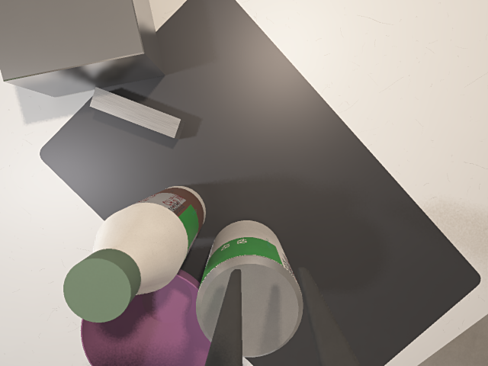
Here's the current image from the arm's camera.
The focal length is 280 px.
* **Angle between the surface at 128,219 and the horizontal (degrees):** 66
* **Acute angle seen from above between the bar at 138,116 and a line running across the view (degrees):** 21
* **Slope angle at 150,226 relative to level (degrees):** 66
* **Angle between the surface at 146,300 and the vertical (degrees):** 90
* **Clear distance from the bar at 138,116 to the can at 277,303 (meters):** 0.101
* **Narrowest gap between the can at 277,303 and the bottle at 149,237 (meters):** 0.018
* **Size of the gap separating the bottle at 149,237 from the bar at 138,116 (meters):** 0.047
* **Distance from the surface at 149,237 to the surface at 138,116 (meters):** 0.148
